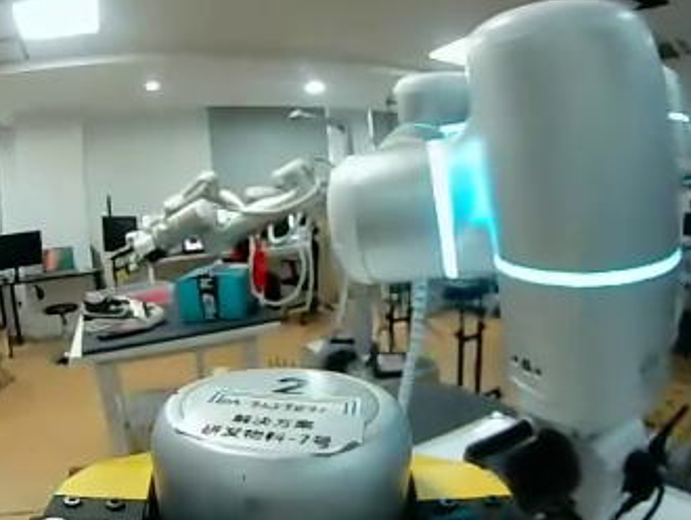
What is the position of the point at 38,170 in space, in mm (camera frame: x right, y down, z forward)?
(-3290, -1000, 3905)

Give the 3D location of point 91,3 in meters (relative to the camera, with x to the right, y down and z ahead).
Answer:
(-1.573, -1.681, 2.150)

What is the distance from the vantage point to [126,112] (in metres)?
4.398

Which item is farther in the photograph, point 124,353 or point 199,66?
point 199,66

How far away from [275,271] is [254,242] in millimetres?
512

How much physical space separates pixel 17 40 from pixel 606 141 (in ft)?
12.013

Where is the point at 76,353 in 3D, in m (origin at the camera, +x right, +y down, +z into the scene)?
(-0.821, 0.289, 1.162)

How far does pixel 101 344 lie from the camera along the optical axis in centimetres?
120.6

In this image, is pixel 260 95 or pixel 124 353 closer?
pixel 124 353

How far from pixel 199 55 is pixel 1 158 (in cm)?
261.6

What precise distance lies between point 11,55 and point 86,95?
117.2 cm

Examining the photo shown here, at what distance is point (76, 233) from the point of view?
4.179m

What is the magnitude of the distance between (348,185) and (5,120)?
5234 millimetres

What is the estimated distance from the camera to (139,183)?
4537 millimetres

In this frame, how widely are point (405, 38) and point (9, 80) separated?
3.555m

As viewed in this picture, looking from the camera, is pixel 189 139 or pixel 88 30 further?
pixel 189 139

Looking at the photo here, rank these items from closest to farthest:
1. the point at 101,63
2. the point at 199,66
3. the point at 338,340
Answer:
the point at 338,340
the point at 101,63
the point at 199,66

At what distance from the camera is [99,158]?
4290 millimetres

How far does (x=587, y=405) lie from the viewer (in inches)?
6.79

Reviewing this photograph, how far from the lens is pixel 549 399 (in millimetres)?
185

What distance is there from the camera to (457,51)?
394.2cm

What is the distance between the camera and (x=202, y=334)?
1344 millimetres

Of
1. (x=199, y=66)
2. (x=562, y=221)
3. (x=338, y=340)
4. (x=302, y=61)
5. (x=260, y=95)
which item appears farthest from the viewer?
(x=260, y=95)
